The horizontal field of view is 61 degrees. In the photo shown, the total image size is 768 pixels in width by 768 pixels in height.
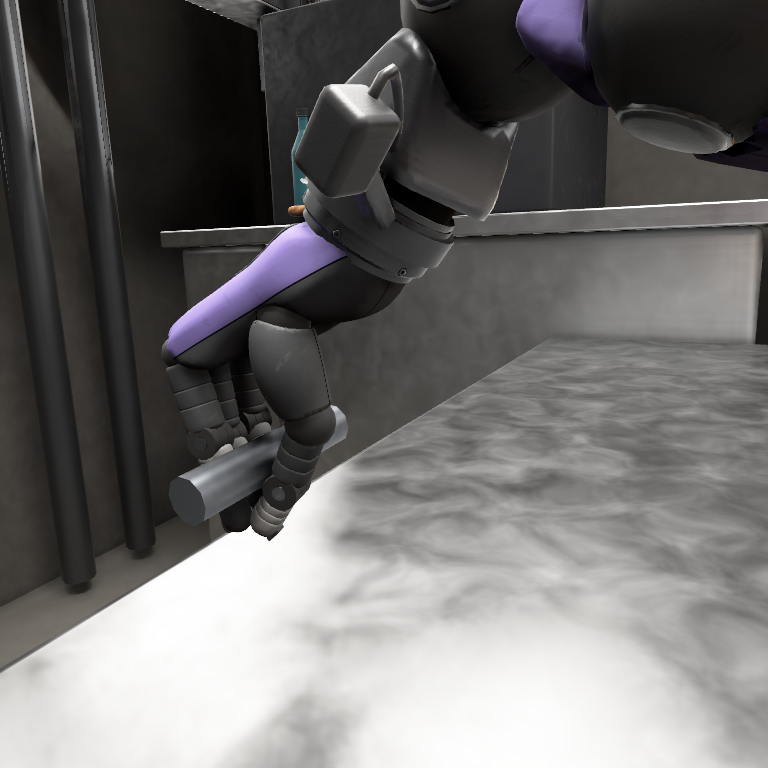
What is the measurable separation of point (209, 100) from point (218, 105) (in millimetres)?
54

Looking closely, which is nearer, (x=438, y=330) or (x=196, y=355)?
(x=196, y=355)

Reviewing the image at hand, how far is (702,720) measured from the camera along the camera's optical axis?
0.260 m

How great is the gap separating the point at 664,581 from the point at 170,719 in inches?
10.41

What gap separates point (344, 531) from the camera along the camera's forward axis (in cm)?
44.4

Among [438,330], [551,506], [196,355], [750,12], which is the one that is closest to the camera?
[750,12]

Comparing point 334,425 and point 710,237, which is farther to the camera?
point 710,237

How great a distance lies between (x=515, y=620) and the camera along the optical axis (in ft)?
1.093

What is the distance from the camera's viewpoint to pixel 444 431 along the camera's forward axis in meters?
0.670

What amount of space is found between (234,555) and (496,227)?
38.83 inches

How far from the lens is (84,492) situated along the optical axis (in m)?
2.012

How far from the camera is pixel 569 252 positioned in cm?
123.3

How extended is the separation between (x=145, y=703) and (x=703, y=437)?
1.758ft

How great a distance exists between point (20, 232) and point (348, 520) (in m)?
1.725

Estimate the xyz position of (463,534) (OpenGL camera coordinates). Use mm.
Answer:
(53, -100, -433)

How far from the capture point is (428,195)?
0.241 m

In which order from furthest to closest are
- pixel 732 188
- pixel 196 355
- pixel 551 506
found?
1. pixel 732 188
2. pixel 551 506
3. pixel 196 355

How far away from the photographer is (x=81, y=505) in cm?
199.3

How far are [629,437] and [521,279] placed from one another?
70.6 cm

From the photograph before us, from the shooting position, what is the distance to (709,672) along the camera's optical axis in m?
0.289

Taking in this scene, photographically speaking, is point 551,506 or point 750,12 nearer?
point 750,12

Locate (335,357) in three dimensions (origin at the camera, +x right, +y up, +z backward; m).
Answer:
(-0.113, 0.062, -1.519)

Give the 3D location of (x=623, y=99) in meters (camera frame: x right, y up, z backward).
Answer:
(0.069, 0.082, -0.188)
